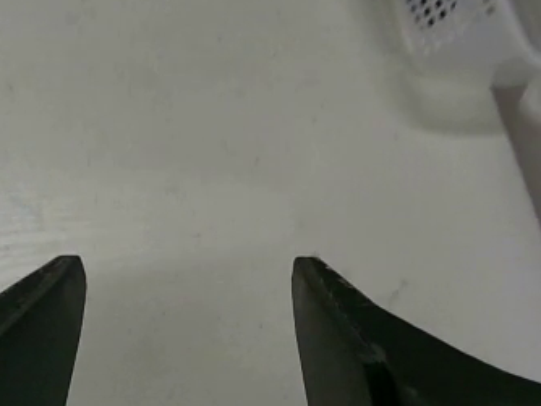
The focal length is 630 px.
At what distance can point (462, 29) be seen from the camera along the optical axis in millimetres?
550

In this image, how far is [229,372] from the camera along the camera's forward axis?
32.4cm

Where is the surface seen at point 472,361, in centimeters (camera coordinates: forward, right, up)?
(8.8, 2.7, -2.1)

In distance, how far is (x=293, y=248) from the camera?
384mm

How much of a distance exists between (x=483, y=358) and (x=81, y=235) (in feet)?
1.128

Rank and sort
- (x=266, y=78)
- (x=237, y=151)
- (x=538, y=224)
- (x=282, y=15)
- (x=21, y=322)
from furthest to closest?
1. (x=538, y=224)
2. (x=282, y=15)
3. (x=266, y=78)
4. (x=237, y=151)
5. (x=21, y=322)

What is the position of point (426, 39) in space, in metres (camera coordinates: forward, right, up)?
(0.574, 0.137, 0.145)

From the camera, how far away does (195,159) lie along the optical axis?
0.347m

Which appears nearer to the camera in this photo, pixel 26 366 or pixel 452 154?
pixel 26 366

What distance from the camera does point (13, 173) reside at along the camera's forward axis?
27.0 centimetres

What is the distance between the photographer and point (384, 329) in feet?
0.326

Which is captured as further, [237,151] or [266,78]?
[266,78]

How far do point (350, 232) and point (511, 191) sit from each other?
0.832ft

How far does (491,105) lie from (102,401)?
0.499m

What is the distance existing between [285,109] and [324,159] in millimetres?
44

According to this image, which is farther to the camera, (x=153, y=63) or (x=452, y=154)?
(x=452, y=154)

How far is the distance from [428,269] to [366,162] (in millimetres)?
93

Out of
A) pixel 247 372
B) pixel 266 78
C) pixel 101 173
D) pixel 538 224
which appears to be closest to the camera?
pixel 101 173

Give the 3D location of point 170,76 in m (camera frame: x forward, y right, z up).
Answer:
(0.352, -0.056, 0.071)

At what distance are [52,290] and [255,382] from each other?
0.230 meters

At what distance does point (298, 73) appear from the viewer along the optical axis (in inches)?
17.09

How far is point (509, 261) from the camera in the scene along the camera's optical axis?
0.572 metres

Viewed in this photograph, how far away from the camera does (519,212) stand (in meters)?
0.614
